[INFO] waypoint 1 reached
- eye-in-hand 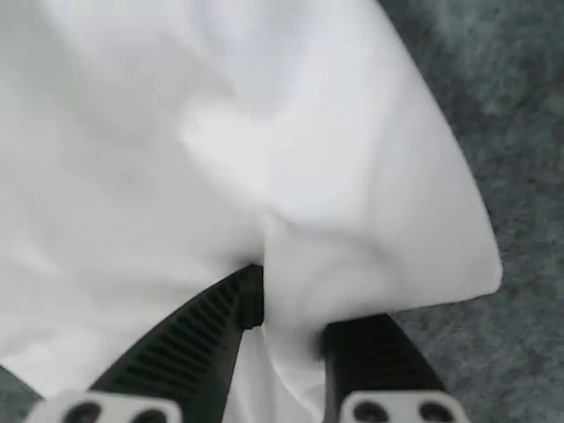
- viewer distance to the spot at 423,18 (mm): 89
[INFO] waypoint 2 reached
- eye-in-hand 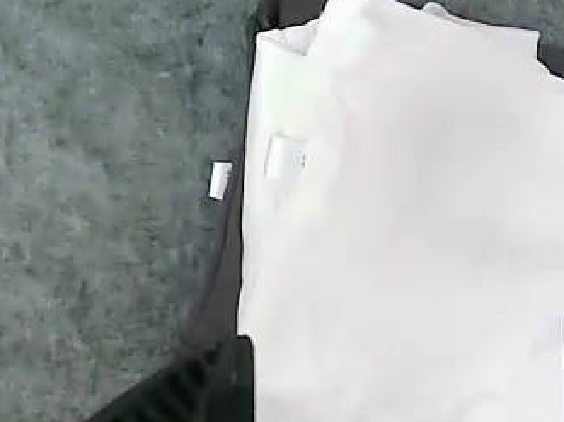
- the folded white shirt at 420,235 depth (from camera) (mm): 270
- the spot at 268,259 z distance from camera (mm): 261
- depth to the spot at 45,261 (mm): 291
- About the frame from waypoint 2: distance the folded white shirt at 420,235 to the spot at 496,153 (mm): 44
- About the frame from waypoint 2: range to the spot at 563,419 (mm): 291
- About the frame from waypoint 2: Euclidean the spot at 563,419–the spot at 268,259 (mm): 133
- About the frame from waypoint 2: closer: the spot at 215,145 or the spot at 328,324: spot at 328,324
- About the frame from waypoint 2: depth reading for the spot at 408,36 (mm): 263
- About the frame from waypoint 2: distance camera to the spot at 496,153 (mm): 281
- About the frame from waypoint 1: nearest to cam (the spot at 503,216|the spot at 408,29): spot at 408,29
